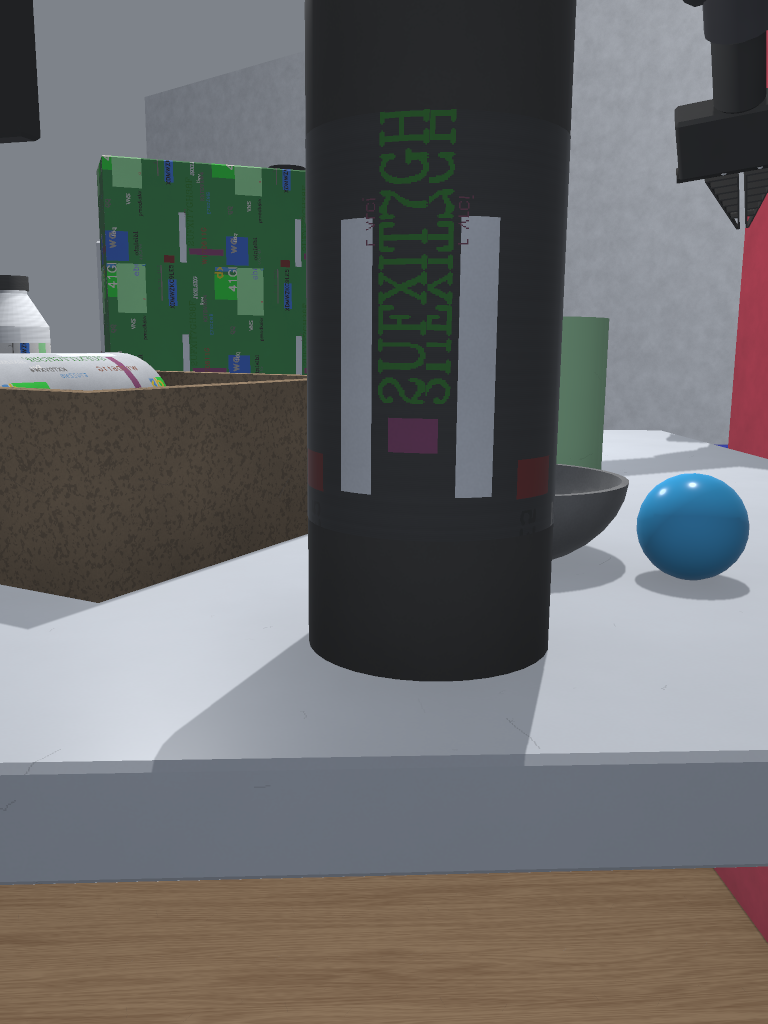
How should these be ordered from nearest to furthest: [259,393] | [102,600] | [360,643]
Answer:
[360,643], [102,600], [259,393]

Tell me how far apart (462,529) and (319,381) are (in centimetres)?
5.9

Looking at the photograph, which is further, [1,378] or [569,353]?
[569,353]

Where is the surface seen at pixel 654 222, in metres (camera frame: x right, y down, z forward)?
(1.068, -1.143, 3.569)

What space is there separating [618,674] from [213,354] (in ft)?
1.463

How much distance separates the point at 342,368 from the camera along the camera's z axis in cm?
24.7

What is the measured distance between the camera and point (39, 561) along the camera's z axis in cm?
33.6

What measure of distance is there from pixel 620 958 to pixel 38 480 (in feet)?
5.009

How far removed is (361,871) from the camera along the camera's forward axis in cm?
20.9

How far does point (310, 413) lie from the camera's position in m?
0.265

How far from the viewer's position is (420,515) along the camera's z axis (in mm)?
244

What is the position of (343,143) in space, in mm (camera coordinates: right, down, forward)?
(-11, -96, 236)

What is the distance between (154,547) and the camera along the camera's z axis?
34.8cm

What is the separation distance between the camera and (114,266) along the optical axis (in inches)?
23.61

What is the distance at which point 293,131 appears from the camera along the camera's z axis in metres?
4.781

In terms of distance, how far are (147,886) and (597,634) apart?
1.668m

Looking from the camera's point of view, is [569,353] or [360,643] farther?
[569,353]

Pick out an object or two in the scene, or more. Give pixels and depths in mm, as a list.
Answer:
- ball [693, 526]: 342 mm
